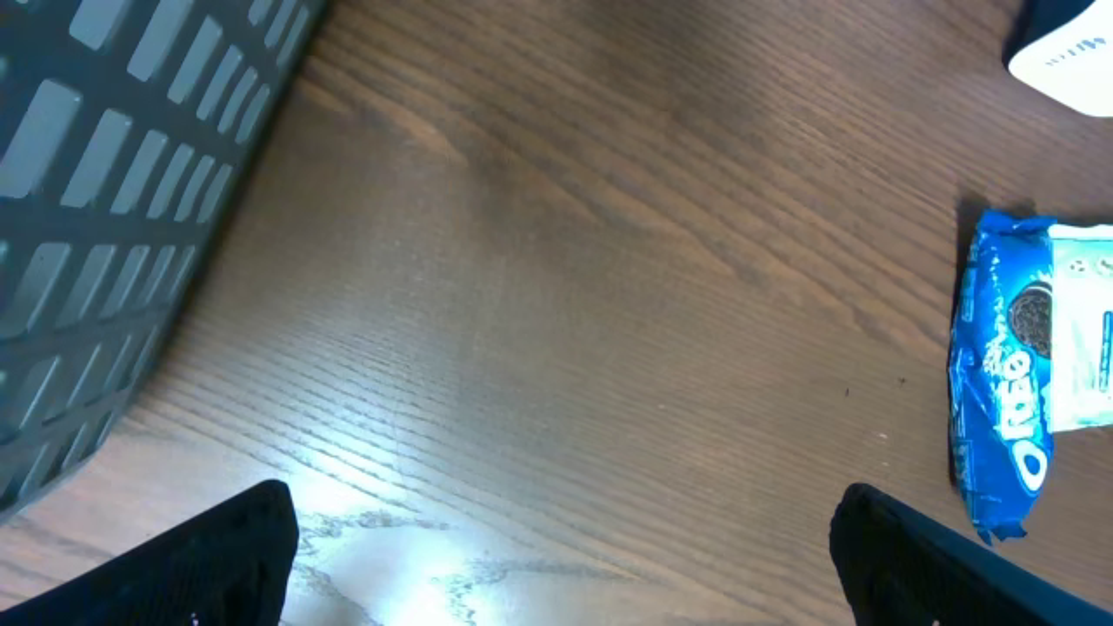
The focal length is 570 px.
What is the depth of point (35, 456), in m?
0.197
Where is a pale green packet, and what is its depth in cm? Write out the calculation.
Position in the image: (1080, 244)
Edges: (1080, 228), (1080, 428)
Apparent size = 428 - 228 = 200 px
True size ≈ 12.4 cm
Depth = focal length · true size / apparent size = 570 · 12.4 / 200 = 35.3 cm
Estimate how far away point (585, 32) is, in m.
0.297
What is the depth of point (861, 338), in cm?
34.2
